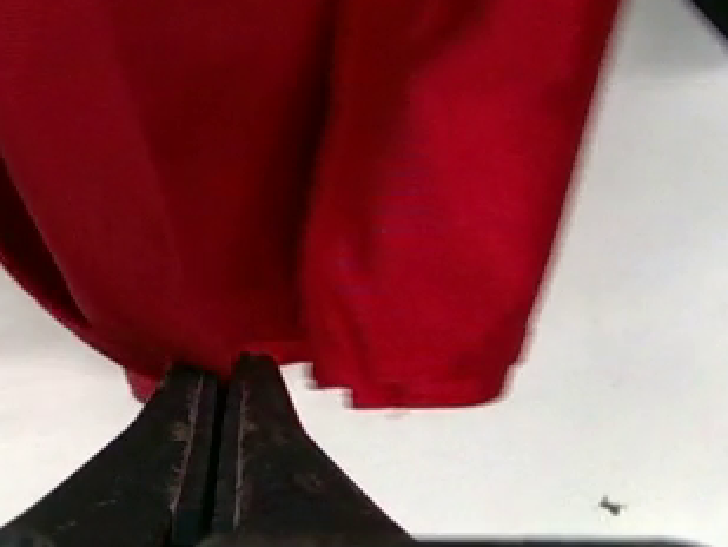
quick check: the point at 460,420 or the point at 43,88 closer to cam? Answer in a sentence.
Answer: The point at 43,88 is nearer the lens.
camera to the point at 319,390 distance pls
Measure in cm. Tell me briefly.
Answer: Close to 23.3 centimetres.
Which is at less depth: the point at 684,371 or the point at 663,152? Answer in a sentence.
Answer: That would be the point at 663,152.
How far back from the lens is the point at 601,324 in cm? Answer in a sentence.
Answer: It's 26.4 centimetres away.
